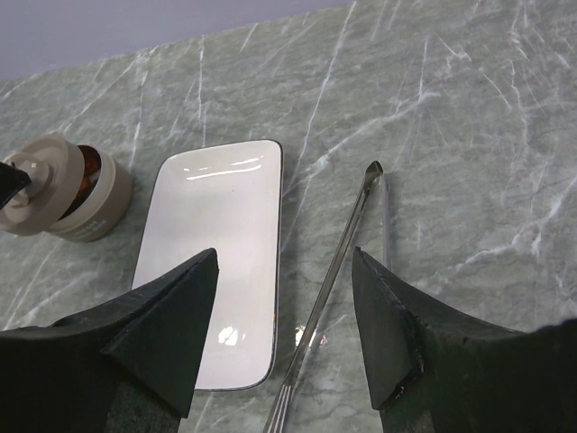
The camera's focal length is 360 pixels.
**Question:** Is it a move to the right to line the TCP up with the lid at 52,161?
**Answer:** no

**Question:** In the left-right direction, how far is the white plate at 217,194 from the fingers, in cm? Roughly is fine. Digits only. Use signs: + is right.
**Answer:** -8

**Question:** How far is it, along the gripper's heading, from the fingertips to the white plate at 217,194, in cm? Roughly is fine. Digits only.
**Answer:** 19

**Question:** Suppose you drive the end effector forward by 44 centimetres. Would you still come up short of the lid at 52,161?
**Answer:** no

